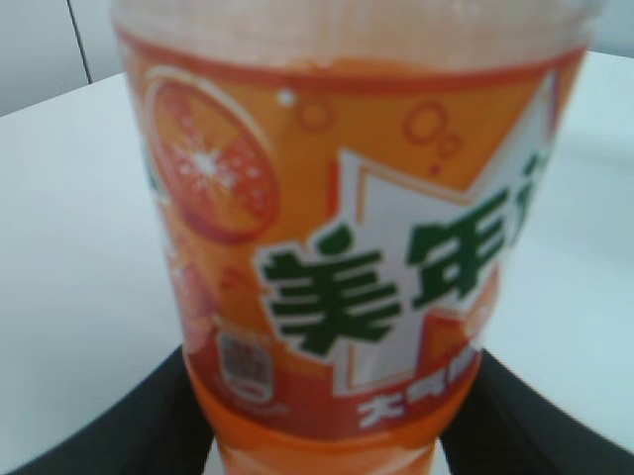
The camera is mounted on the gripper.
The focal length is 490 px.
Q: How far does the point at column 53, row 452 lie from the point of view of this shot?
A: about 7.1 centimetres
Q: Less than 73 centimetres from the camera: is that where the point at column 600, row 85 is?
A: yes
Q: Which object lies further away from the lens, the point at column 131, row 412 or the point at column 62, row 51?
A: the point at column 62, row 51
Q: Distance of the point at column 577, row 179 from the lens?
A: about 33.5 centimetres
